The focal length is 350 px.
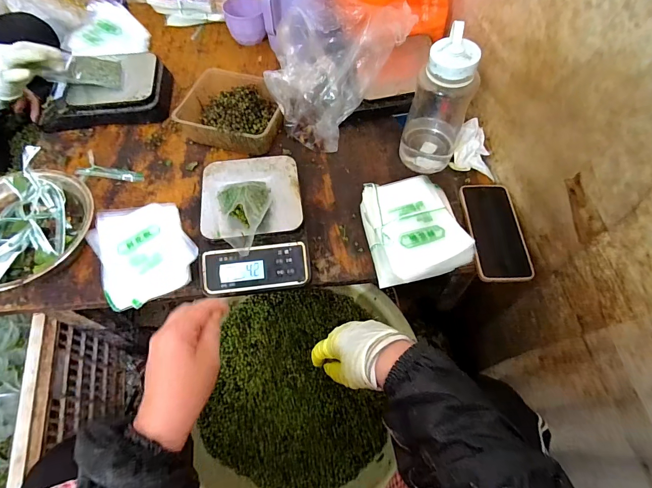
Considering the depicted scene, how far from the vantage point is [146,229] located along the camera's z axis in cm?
54.4

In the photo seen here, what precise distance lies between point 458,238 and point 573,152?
173 mm

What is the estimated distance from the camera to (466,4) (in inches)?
24.58

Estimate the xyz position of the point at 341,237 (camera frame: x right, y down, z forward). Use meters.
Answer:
(0.024, -0.011, 0.549)

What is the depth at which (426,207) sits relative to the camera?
50.4 cm

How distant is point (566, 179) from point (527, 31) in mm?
220

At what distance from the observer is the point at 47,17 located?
0.881 m

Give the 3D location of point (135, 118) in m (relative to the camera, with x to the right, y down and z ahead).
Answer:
(-0.349, -0.232, 0.647)

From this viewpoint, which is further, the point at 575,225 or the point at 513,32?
the point at 513,32

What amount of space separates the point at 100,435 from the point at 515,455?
0.345 meters

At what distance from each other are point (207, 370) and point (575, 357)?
458mm

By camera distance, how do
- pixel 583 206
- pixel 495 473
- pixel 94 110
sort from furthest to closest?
pixel 94 110 → pixel 583 206 → pixel 495 473

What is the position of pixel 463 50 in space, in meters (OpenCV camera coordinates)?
(0.181, -0.254, 0.446)

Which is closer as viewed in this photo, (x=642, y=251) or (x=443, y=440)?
(x=443, y=440)

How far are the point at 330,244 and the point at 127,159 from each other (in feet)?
1.281

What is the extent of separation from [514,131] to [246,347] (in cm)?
55.4

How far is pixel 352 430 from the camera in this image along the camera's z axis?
57.6 cm

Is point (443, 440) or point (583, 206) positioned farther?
point (583, 206)

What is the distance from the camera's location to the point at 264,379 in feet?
1.914

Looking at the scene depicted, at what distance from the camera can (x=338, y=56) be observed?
0.498 metres

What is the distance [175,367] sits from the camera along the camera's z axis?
1.022ft

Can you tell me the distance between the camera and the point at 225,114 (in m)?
0.603

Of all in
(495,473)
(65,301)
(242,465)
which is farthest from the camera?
(242,465)
